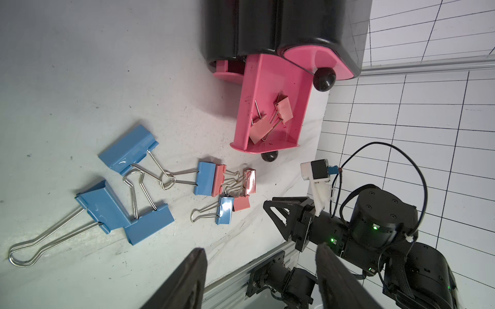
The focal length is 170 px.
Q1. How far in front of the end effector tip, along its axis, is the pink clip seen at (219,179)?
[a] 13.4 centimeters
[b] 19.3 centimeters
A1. b

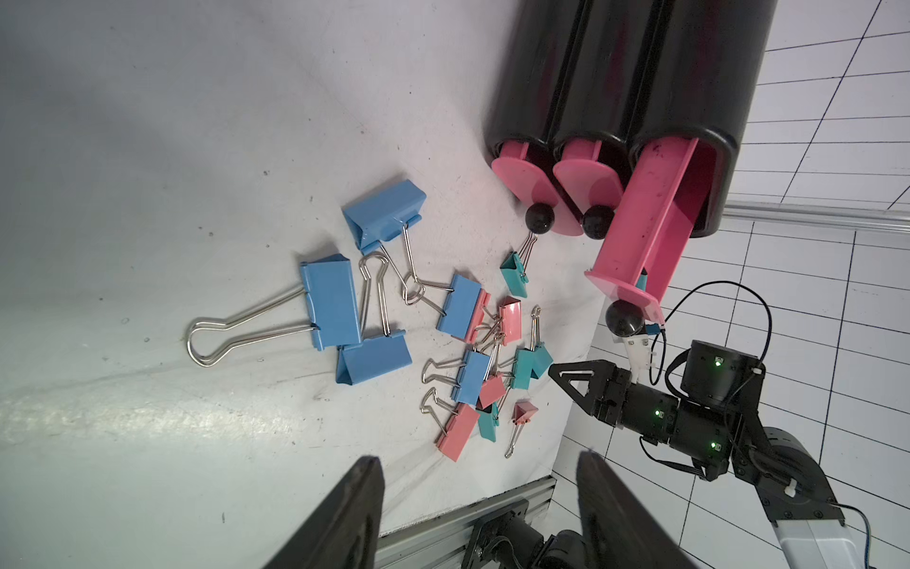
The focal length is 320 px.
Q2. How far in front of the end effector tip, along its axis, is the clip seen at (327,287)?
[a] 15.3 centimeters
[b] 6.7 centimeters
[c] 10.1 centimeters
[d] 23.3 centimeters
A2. c

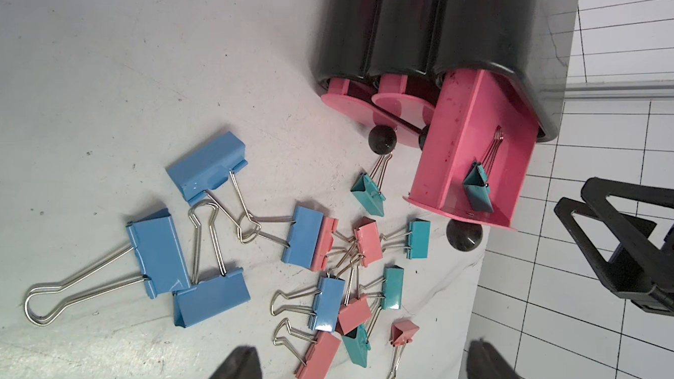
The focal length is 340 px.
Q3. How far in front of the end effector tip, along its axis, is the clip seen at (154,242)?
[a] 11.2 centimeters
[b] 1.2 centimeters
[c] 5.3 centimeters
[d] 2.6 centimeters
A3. a

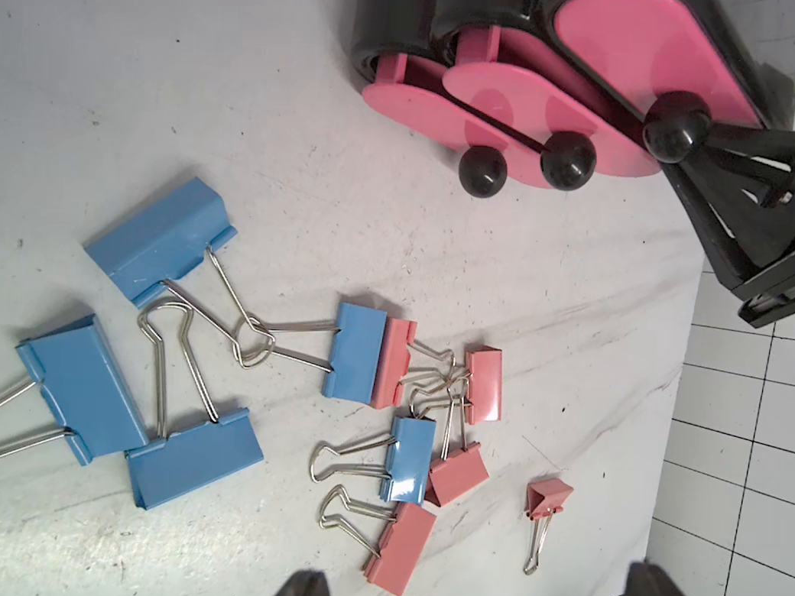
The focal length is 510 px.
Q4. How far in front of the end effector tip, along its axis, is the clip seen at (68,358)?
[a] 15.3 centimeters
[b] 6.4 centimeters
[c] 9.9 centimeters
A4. c

